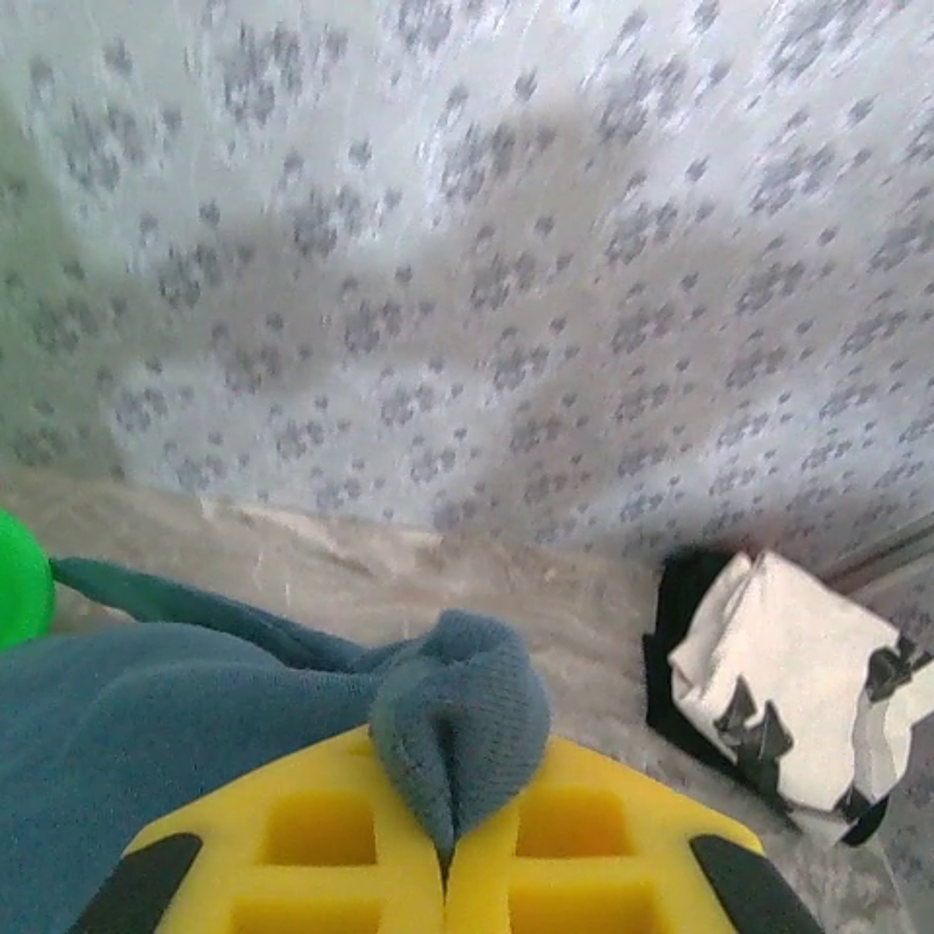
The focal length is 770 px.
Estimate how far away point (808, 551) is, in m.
0.888
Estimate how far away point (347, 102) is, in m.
0.361
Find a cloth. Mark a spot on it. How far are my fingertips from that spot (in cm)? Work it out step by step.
Where the fingertips would meet: at (442, 755), depth ≈ 9.3 cm
Cloth: at (808, 691), depth ≈ 70.2 cm
Forward = object depth − fingertip depth = 70.2 − 9.3 = 60.9 cm
Right of the fingertips ≈ 34.7 cm
Down from the fingertips ≈ 17.2 cm
Distance = √(forward² + right² + down²) = √(60.9² + 34.7² + 17.2²) = 72.2 cm
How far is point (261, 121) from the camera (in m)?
0.364
